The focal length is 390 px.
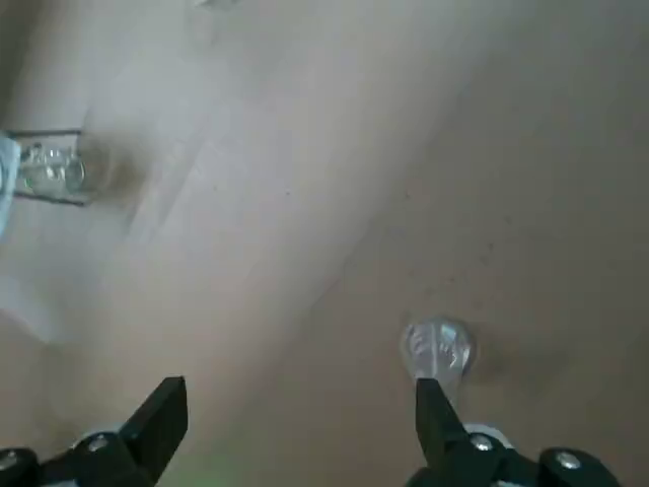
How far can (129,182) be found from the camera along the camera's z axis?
1.930 feet

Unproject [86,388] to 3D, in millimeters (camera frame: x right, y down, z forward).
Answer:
(-416, 249, 677)

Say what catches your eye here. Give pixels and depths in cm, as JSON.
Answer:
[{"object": "conical flask", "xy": [439, 350], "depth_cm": 50.8}]

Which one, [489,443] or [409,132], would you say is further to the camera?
[409,132]

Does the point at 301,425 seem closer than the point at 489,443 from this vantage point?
No

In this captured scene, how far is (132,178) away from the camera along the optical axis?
0.586m

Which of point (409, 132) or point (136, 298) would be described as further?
point (136, 298)

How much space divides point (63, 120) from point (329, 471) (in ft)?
2.198

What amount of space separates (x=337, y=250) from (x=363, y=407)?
0.740ft

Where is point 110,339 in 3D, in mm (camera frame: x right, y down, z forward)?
(-358, 156, 646)

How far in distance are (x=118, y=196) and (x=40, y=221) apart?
16.6 centimetres

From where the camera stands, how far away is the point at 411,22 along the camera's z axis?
0.455 meters

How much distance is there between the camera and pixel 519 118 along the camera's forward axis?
1.452 ft

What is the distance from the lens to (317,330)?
0.548 metres

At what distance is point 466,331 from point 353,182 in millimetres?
238

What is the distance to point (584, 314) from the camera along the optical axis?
0.458m

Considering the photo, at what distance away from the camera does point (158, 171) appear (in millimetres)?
573

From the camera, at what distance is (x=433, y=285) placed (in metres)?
0.498
